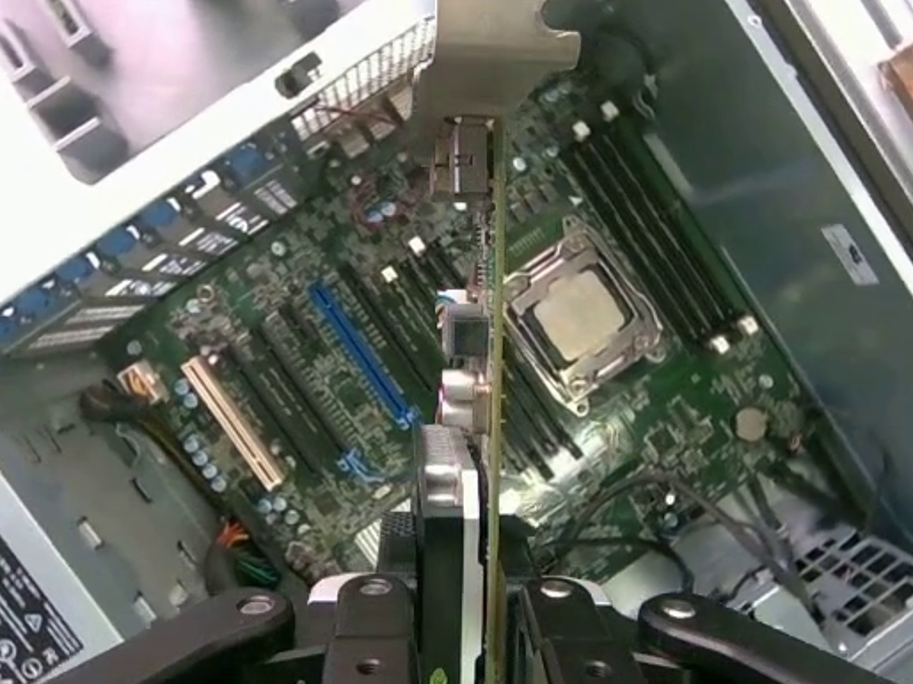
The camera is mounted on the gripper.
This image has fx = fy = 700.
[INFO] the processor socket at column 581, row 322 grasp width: 8.3 centimeters
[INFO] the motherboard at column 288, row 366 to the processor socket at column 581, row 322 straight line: 17.0 centimeters
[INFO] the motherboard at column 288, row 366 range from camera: 39.6 centimeters
